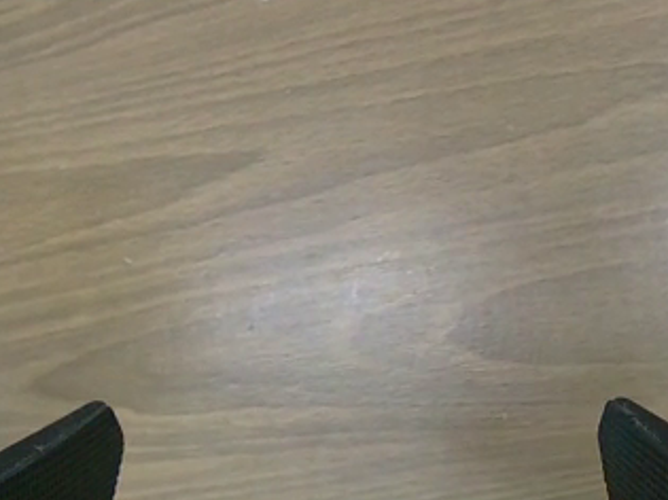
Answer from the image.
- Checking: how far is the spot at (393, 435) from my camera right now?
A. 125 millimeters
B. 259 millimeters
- B
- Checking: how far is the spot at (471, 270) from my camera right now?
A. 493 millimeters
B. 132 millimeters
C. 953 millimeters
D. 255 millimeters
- D
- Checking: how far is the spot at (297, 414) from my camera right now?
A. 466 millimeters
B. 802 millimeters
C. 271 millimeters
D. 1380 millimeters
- C
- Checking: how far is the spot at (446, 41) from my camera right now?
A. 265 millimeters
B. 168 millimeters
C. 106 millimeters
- A
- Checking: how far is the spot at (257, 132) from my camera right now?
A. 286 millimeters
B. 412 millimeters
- A
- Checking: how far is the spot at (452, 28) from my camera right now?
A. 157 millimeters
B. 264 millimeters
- B
